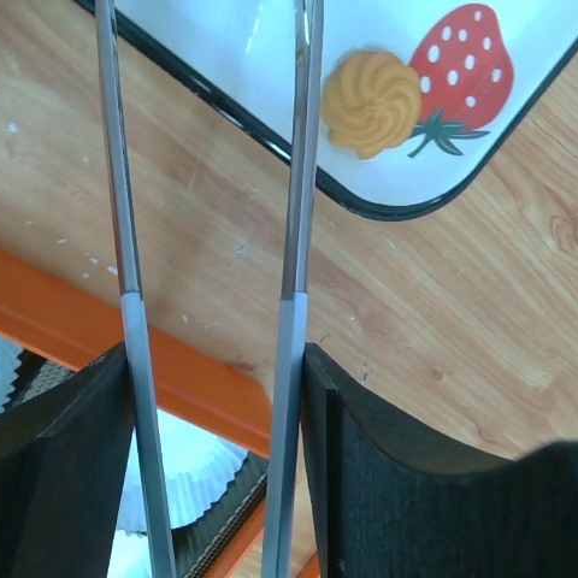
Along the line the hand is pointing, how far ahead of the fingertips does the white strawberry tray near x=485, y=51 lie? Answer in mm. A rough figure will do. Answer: 135 mm
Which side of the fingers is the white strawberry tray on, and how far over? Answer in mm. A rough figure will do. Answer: right 110 mm
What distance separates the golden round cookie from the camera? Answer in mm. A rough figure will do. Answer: 201 mm
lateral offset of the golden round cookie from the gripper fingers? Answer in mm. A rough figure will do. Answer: right 58 mm
